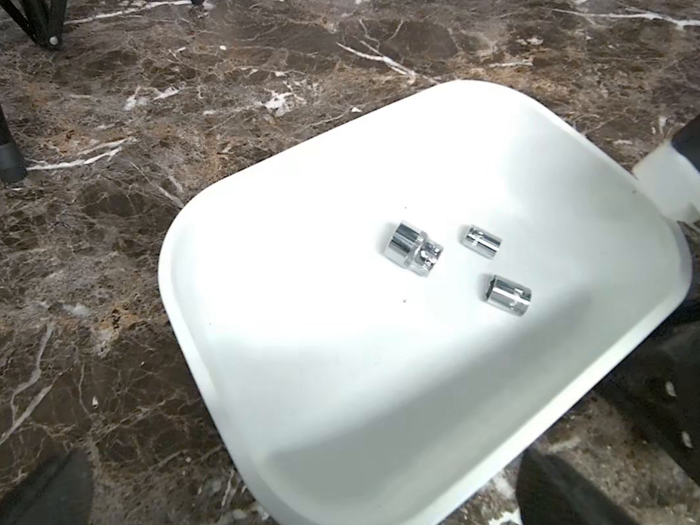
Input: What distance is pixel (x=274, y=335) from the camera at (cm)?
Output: approx. 24.5 centimeters
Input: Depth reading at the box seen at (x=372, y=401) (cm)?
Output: approx. 23.6 centimeters
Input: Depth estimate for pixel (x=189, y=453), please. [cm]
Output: approx. 21.4 centimeters
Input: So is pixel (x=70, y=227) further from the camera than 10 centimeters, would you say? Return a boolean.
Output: true
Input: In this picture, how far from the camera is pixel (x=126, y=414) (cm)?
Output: approx. 21.8 centimeters
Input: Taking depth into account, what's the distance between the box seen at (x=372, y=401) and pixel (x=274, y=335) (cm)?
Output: approx. 6.1 centimeters
